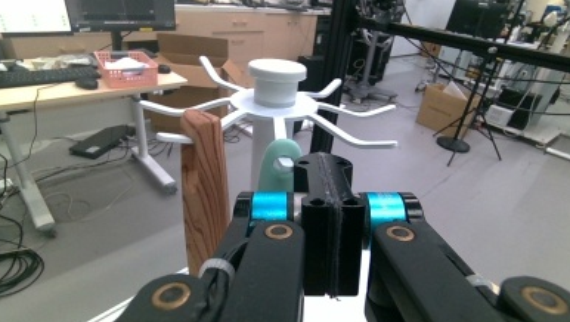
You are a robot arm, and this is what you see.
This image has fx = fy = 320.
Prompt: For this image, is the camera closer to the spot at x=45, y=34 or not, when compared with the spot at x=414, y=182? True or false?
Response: true

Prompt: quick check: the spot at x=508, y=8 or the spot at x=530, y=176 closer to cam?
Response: The spot at x=530, y=176.

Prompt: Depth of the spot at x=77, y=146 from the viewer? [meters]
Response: 2.02 m.

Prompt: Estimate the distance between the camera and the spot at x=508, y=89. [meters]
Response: Its depth is about 3.03 m.

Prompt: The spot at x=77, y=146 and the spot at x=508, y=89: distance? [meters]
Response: ~3.66 m

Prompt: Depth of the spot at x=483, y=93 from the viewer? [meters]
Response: It's 2.76 m away.

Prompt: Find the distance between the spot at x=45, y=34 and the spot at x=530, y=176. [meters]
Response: approx 3.09 m

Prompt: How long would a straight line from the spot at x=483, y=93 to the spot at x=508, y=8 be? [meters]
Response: 0.99 m

